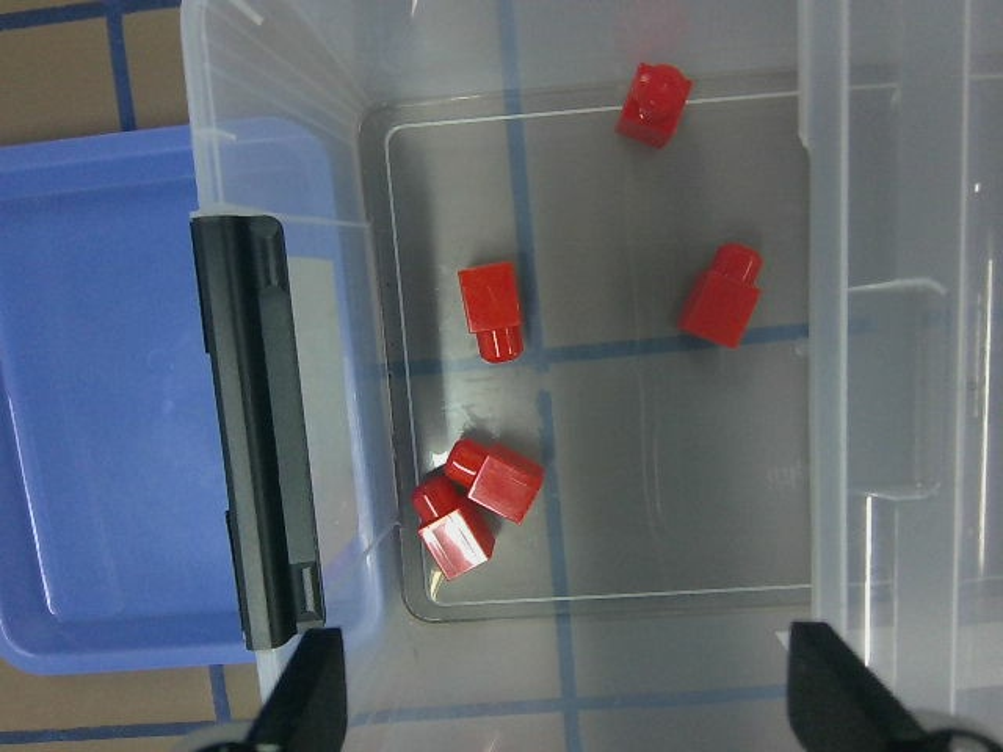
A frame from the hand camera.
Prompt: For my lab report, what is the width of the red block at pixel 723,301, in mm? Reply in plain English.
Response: I'd say 33mm.

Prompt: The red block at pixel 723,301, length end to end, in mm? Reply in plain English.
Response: 57mm.

